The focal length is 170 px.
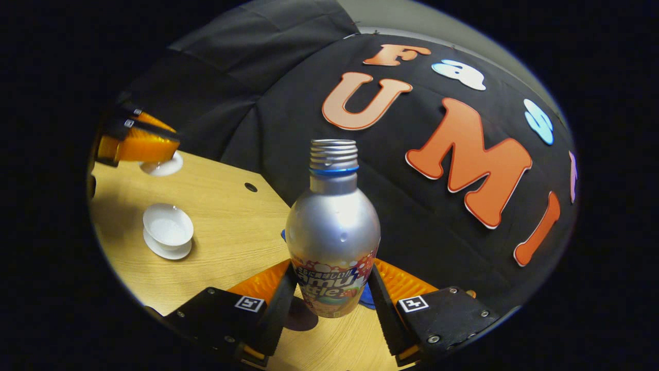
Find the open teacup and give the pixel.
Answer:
[168,227]

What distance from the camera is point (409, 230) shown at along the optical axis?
335 mm

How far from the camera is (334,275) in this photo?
8.5 centimetres

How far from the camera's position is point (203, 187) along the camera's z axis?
30.1cm

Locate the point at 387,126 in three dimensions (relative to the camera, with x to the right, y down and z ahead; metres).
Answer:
(0.143, -0.182, 0.370)

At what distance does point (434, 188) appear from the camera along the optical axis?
0.31m

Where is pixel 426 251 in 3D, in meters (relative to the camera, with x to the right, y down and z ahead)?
(0.222, 0.163, 0.310)

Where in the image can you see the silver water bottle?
(333, 229)

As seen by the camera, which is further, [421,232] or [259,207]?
[259,207]

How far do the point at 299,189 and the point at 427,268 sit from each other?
0.43 metres

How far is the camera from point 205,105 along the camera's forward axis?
427 mm

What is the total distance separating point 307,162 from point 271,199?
16.6cm

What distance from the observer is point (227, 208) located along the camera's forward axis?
1.001 ft

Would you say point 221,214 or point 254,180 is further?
point 254,180

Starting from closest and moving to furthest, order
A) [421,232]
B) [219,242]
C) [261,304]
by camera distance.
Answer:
[261,304] → [219,242] → [421,232]

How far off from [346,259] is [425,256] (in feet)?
1.12

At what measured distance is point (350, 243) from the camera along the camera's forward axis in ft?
0.26

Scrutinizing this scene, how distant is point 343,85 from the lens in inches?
17.56

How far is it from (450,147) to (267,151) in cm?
58.2
